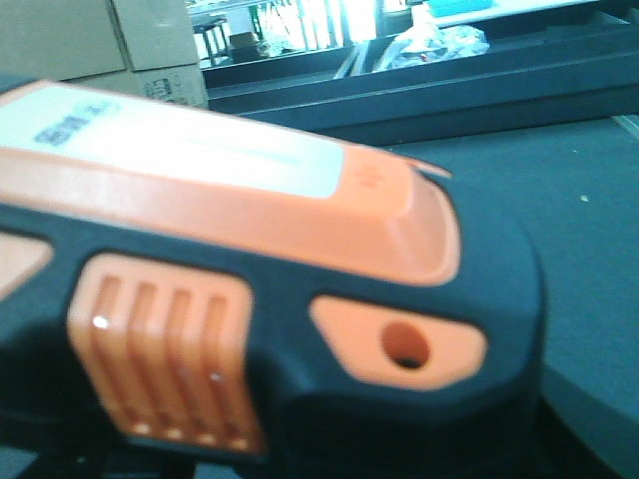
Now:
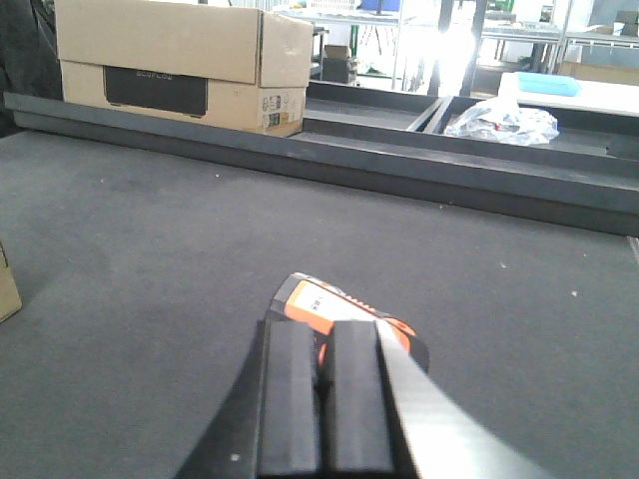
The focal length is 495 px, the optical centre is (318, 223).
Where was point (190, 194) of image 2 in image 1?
hidden
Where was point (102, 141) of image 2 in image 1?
out of view
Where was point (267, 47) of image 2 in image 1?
[127, 20]
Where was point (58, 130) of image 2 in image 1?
out of view
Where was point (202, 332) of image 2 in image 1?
hidden
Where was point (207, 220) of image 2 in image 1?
hidden
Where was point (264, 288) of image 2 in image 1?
hidden
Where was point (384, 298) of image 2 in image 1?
hidden
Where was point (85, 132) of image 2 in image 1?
out of view
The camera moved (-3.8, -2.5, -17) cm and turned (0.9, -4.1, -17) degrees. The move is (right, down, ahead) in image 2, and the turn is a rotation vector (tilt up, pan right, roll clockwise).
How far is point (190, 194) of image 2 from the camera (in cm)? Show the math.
In image 1: hidden, so can't triangulate
Depth ≈ 87.7 cm
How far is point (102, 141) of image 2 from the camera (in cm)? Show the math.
In image 1: out of view, so can't triangulate
Depth ≈ 110.9 cm
